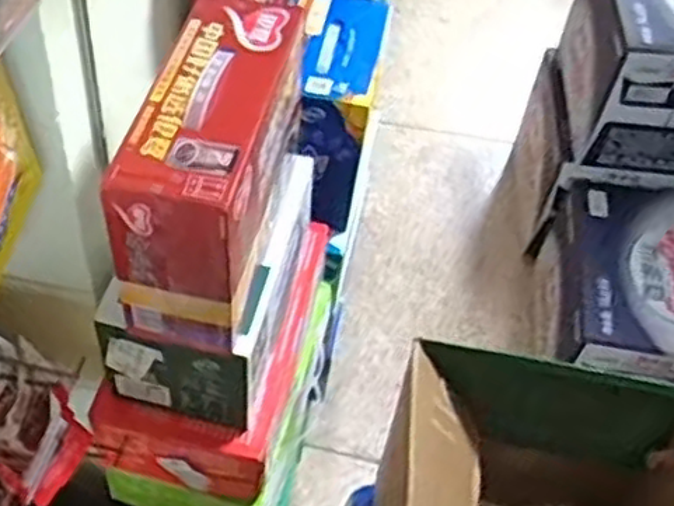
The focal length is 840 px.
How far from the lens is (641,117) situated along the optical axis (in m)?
1.686

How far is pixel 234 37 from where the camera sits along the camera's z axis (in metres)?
0.767

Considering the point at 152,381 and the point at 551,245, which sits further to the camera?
the point at 551,245

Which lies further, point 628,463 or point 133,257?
point 628,463

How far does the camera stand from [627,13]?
166.1 centimetres

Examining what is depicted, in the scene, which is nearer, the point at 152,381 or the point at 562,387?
the point at 562,387

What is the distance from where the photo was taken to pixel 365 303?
70.92 inches

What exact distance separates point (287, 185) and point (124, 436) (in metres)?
0.327

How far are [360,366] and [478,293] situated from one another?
348mm

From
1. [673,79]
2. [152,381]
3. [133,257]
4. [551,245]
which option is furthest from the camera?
[551,245]

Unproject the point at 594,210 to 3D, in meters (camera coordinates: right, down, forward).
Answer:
(0.474, -0.080, 1.711)

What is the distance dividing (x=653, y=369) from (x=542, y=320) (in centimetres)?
29.3

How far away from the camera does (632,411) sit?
76.7 cm

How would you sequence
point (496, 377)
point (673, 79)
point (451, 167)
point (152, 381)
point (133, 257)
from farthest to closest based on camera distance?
point (451, 167)
point (673, 79)
point (152, 381)
point (496, 377)
point (133, 257)

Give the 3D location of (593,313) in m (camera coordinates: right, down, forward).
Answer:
(0.426, 0.103, 1.549)

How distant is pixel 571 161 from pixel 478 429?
106.5cm

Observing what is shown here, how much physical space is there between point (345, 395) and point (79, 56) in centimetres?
100.7

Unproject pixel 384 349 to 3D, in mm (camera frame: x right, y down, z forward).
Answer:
(88, 196, 1755)

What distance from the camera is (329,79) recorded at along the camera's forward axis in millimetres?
1070

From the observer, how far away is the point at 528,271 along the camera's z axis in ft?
6.260

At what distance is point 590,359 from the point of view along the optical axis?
1.526 metres

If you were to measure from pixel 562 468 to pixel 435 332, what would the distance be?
975 millimetres

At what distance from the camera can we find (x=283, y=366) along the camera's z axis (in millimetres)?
976
